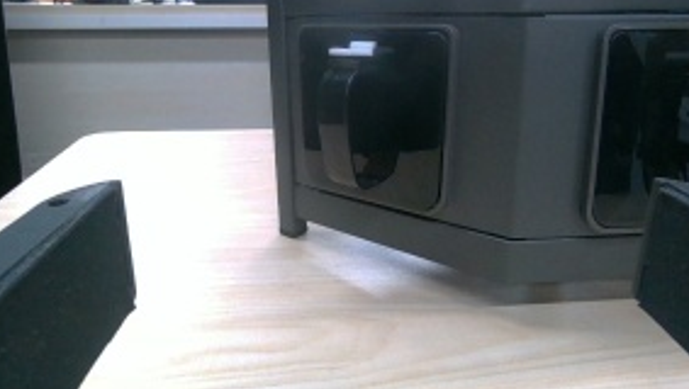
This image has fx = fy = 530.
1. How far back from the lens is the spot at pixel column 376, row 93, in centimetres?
Roughly 25.2 cm.
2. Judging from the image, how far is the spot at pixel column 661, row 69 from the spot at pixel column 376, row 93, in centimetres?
Roughly 12.1 cm.
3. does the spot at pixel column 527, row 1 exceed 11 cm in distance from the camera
Yes.
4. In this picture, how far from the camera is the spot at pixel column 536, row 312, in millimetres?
Roughly 246 mm.
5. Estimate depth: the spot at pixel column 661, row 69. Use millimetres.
Roughly 221 mm.
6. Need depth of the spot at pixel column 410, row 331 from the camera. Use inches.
Roughly 9.0 in.
